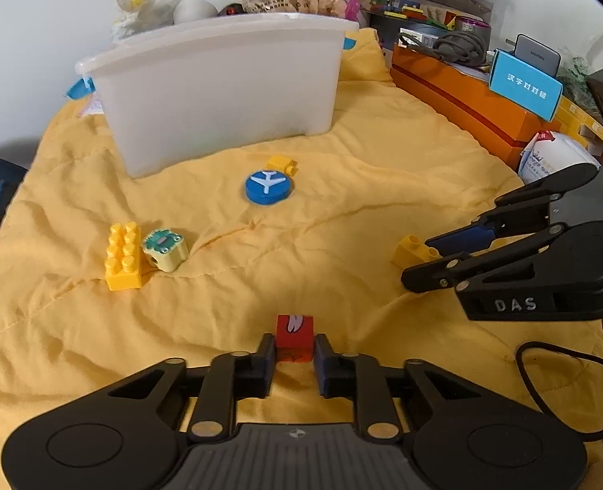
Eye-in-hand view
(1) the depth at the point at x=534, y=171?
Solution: Around 29.8 cm
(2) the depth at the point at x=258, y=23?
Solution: Around 19.5 cm
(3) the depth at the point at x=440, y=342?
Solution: Around 16.1 cm
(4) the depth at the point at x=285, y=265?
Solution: Around 19.5 cm
